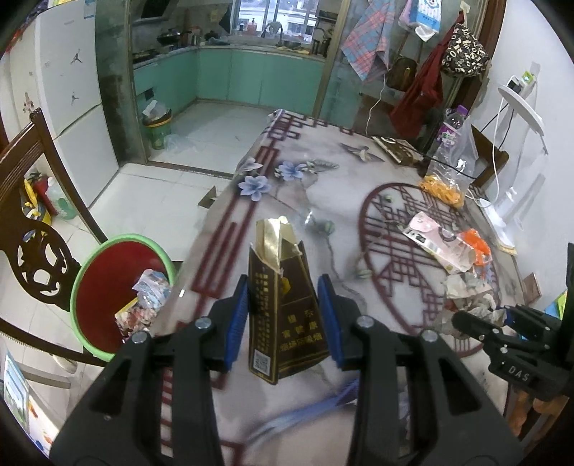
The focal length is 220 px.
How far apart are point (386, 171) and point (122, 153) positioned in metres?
1.917

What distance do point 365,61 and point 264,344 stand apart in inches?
41.70

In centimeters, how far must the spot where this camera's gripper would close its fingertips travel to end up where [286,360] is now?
4.7

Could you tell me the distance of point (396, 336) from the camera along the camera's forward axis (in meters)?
0.068

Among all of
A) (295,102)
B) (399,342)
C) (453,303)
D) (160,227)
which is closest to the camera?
(399,342)

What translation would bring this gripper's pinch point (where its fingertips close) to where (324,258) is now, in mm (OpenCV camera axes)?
(57, 16, 191)

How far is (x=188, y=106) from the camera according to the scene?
219.8 cm

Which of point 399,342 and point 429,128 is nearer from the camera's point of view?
point 399,342

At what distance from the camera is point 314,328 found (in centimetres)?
11.4

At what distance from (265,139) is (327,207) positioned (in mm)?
241

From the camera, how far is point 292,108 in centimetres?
234.9

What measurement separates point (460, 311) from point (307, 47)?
290.5 centimetres

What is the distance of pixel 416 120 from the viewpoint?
898 millimetres

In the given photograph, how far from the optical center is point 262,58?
74.66 inches

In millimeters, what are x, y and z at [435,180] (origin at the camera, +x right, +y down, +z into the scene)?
(404, -119, 488)

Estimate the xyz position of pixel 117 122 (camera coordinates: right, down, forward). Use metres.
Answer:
(-1.303, -0.789, 1.193)

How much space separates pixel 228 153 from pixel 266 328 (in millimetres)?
1766

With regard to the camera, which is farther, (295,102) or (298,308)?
(295,102)

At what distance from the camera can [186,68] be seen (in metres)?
1.784

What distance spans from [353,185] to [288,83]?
2239 millimetres

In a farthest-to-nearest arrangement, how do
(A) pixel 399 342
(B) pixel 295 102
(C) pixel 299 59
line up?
(B) pixel 295 102 → (C) pixel 299 59 → (A) pixel 399 342

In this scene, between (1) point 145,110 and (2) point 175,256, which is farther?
(1) point 145,110

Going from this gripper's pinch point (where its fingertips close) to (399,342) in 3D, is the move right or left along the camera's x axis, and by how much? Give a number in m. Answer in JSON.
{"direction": "right", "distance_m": 0.042}

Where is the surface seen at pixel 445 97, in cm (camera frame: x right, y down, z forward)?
(85.5, -68.3, 79.7)

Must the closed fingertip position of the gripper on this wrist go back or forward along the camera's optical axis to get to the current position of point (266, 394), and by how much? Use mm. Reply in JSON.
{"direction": "forward", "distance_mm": 61}

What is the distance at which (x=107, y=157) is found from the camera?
1.201 meters

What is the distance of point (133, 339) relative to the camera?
61 millimetres
